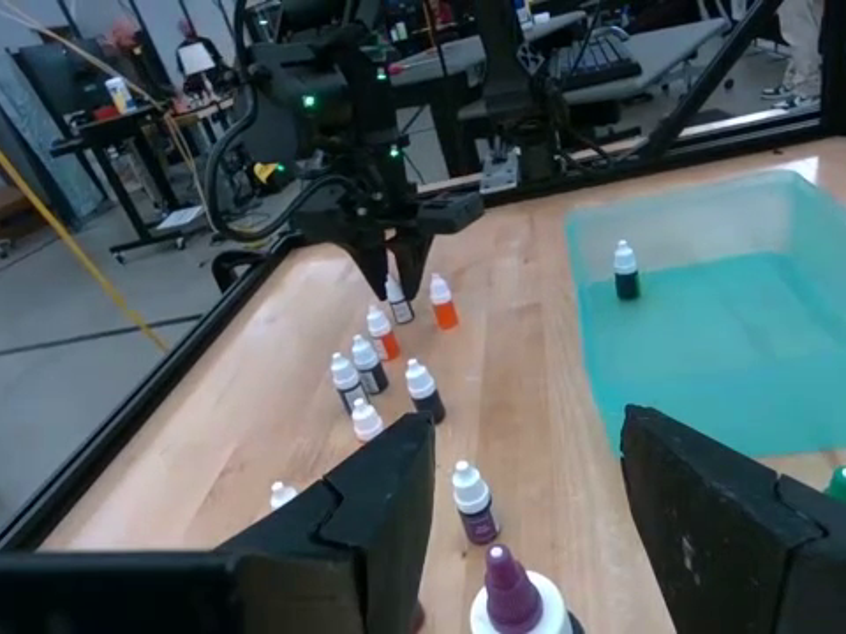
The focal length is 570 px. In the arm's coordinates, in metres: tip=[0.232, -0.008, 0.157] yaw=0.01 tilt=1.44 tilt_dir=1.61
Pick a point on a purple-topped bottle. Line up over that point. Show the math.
Purple-topped bottle: at (510, 590)
Where the gripper would land: below the picture
Offset right in the picture ≈ -0.013 m
Offset up in the picture ≈ 0.008 m
Picture right, in the arm's axes = (cos(yaw), sin(yaw)) = (cos(0.01), sin(0.01)) = (1.000, 0.010)
Picture up, in the arm's axes = (-sin(yaw), cos(yaw)) = (-0.010, 1.000)
Move = offset right × picture right + offset up × picture up = -0.013 × (1.000, 0.010) + 0.008 × (-0.010, 1.000) = (-0.013, 0.008) m
Goal = tip + move = (0.232, -0.008) + (-0.013, 0.008) = (0.219, 0.000) m
Distance to move = √((-0.013)² + 0.008²) = 0.015 m
Lined up before moving (within 0.02 m)? 0.015 < 0.02, so yes
